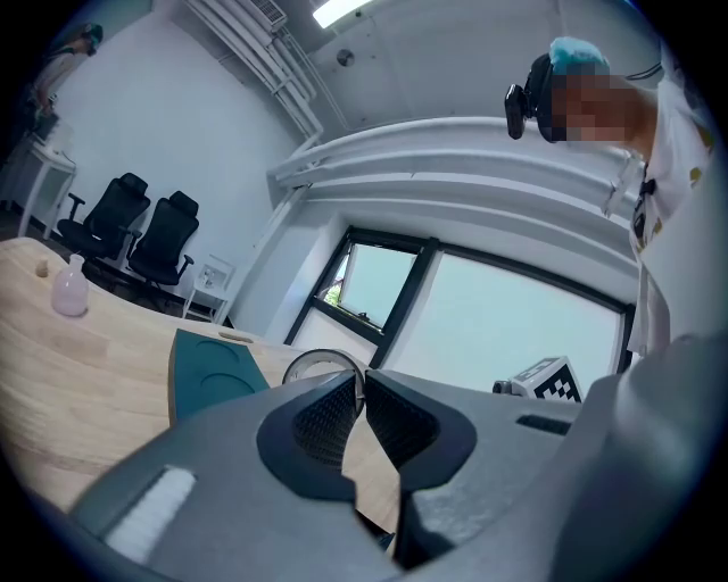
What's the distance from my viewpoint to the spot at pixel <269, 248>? roughly 201 cm
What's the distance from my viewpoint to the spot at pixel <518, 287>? roughly 100 cm
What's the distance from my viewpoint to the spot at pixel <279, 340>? roughly 161 cm
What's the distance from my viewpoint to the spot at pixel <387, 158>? roughly 105 cm
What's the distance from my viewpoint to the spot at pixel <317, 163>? roughly 187 cm
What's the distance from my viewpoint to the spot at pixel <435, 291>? roughly 128 cm
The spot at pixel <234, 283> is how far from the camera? roughly 172 cm
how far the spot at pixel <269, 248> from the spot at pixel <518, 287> roughly 259 cm
